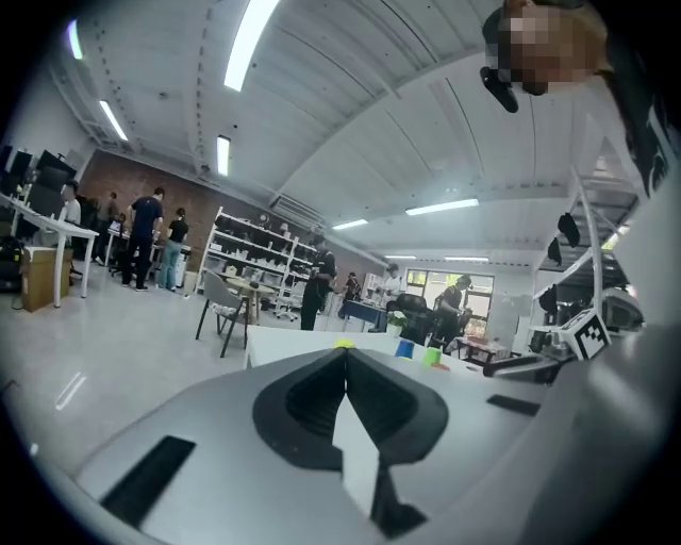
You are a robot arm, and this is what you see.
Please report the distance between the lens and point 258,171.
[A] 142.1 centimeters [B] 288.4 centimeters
B
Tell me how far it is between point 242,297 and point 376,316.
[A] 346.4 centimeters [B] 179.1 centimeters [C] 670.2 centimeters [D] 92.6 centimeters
B
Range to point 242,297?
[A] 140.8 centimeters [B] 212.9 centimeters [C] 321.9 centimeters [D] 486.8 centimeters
A
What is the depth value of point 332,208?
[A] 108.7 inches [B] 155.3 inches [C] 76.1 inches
B
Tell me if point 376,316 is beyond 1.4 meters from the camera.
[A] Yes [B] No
A
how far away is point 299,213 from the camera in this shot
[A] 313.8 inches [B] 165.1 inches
B
